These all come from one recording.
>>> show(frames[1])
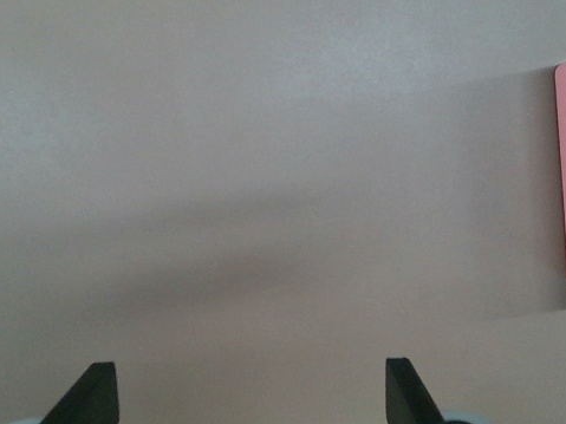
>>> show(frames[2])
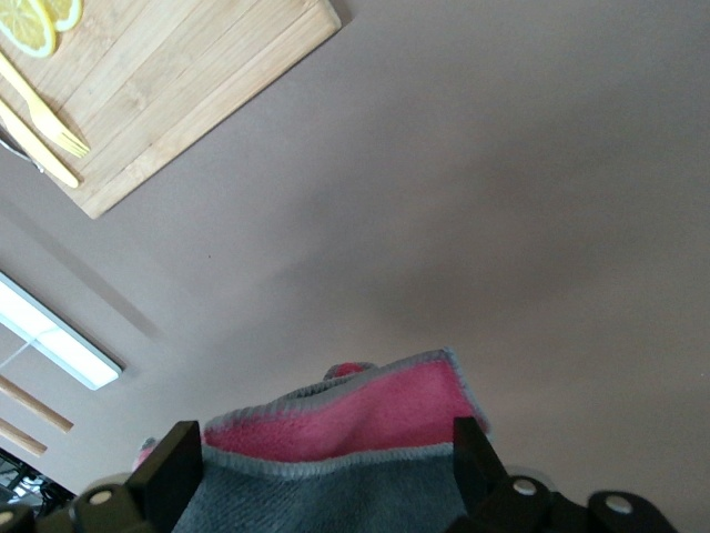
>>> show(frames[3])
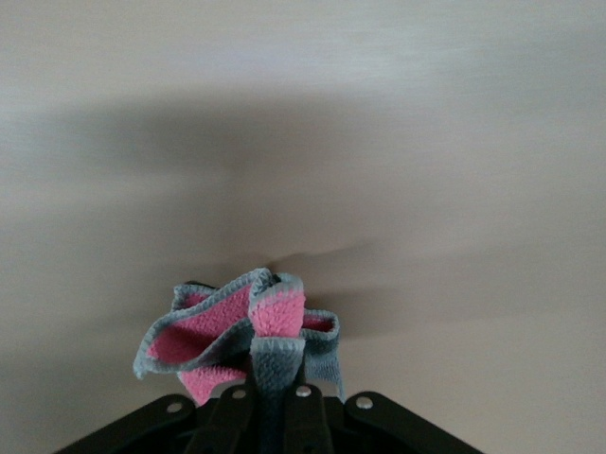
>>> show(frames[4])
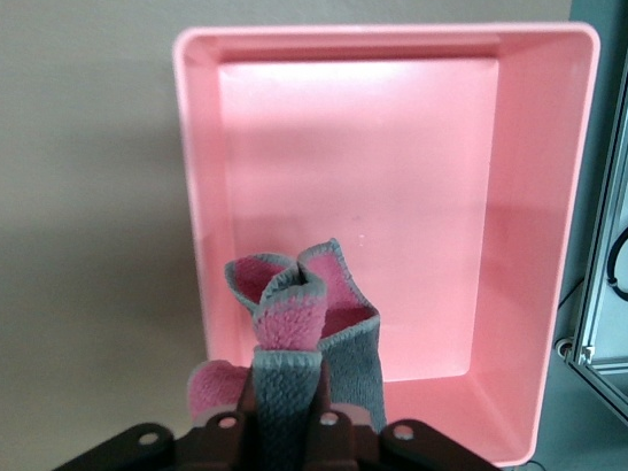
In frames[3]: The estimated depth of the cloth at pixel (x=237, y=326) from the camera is 0.151 metres.
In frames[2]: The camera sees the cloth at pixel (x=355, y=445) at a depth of 0.164 metres.
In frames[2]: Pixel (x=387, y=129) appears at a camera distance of 0.320 metres.
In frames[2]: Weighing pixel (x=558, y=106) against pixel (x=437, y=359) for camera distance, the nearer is pixel (x=437, y=359).
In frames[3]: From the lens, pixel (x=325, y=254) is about 0.177 metres away.
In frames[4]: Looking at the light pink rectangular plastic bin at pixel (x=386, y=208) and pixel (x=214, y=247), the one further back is the light pink rectangular plastic bin at pixel (x=386, y=208).
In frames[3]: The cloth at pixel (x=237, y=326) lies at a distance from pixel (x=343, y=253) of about 0.060 metres.
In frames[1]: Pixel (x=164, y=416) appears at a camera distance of 0.700 metres.
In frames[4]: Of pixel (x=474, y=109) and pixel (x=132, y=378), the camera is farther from pixel (x=132, y=378).
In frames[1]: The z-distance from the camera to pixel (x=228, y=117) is 0.612 metres.
